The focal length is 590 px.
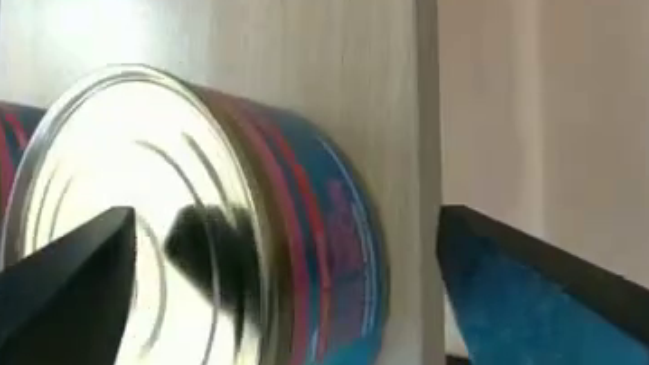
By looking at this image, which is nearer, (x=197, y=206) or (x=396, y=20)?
(x=197, y=206)

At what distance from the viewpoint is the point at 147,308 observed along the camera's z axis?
0.11 meters

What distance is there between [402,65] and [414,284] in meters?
0.04

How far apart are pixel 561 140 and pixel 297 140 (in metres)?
0.16

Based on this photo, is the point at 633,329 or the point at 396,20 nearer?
the point at 633,329

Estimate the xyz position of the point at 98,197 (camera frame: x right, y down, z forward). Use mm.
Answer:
(-47, 3, 118)

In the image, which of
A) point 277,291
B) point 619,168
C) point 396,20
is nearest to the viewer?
point 277,291

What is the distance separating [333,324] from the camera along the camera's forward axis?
112mm

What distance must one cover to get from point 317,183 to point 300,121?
0.02 metres

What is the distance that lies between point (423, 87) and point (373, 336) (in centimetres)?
5.3

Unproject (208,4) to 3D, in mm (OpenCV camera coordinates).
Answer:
(-33, -50, 160)

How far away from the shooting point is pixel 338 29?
0.13 m

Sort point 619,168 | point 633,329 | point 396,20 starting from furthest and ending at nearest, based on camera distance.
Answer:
point 619,168
point 396,20
point 633,329

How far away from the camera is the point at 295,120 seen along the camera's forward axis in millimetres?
131

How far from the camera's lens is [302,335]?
10.6 cm

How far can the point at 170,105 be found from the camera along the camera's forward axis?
0.11 m

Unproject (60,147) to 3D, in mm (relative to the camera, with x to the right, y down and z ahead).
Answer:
(-59, -8, 125)

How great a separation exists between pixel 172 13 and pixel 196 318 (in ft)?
0.34

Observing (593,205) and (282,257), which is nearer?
(282,257)

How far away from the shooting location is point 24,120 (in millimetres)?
172

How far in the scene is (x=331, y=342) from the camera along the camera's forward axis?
11.3 centimetres

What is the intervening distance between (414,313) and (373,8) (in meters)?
0.07

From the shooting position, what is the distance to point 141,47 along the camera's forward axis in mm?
177
